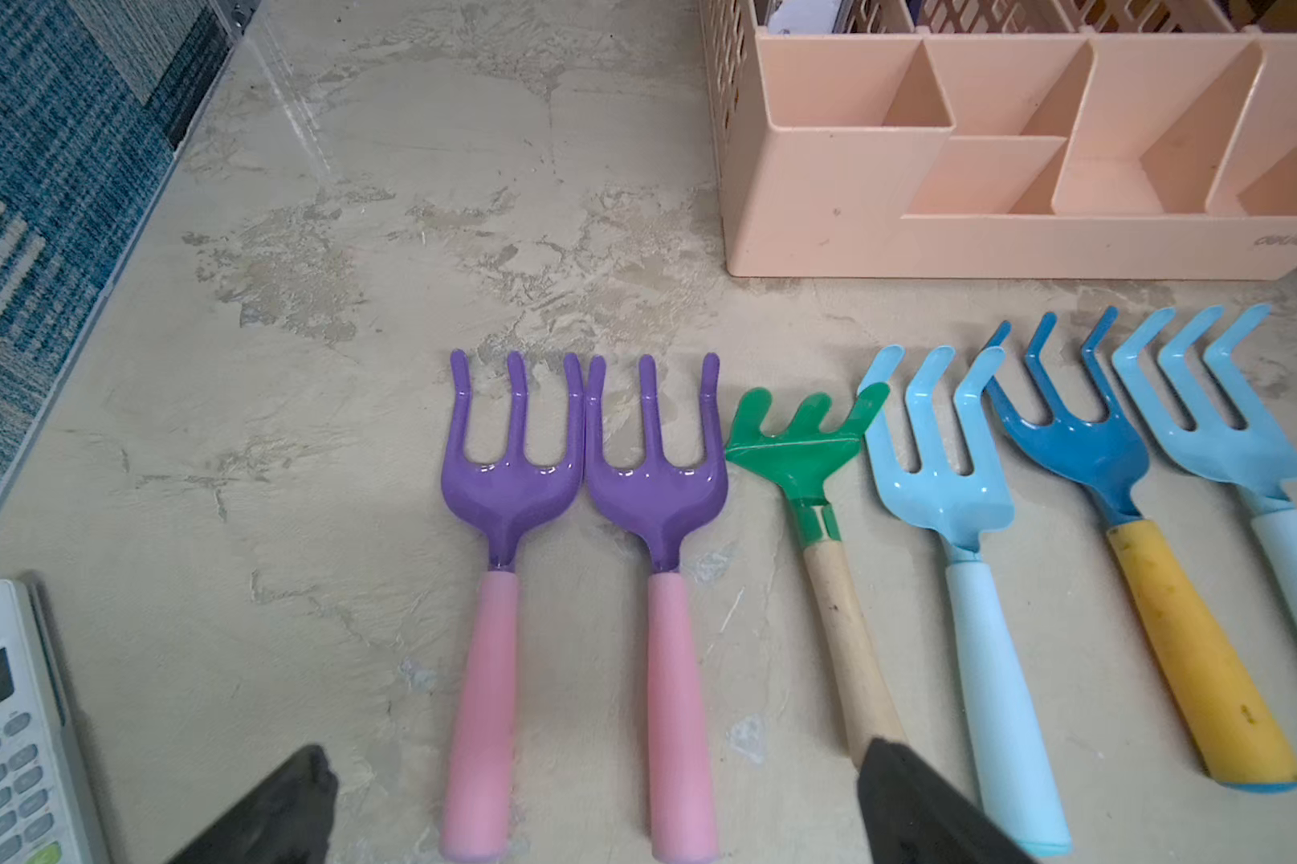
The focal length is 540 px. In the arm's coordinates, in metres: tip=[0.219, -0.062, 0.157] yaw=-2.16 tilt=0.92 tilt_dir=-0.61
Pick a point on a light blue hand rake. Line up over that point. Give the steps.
Light blue hand rake: at (964, 507)
Going straight down, the gripper lands at: (602, 759)
Error right in the image ≈ 0.178 m
Error up in the image ≈ 0.102 m
Image right, in the arm's axes = (cos(yaw), sin(yaw)) = (cos(-2.16), sin(-2.16)) = (-0.556, -0.831)
Image up, in the arm's axes = (-sin(yaw), cos(yaw)) = (0.831, -0.556)
Move = error right × image right + error up × image up = 0.178 × (-0.556, -0.831) + 0.102 × (0.831, -0.556) = (-0.014, -0.205) m
Goal = tip + move = (0.219, -0.062) + (-0.014, -0.205) = (0.205, -0.267) m
Distance to move = √((-0.014)² + (-0.205)²) = 0.205 m
Lined up before moving (within 0.02 m)? 0.205 ≥ 0.02, so no
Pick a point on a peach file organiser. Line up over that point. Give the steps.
Peach file organiser: at (1017, 138)
Going straight down, the gripper lands at: (602, 759)
Error right in the image ≈ 0.211 m
Error up in the image ≈ 0.262 m
Image right, in the arm's axes = (cos(yaw), sin(yaw)) = (cos(-2.16), sin(-2.16)) = (-0.556, -0.831)
Image up, in the arm's axes = (-sin(yaw), cos(yaw)) = (0.831, -0.556)
Move = error right × image right + error up × image up = 0.211 × (-0.556, -0.831) + 0.262 × (0.831, -0.556) = (0.100, -0.321) m
Goal = tip + move = (0.219, -0.062) + (0.100, -0.321) = (0.319, -0.383) m
Distance to move = √(0.100² + (-0.321)²) = 0.336 m
Lined up before moving (within 0.02 m)? 0.336 ≥ 0.02, so no
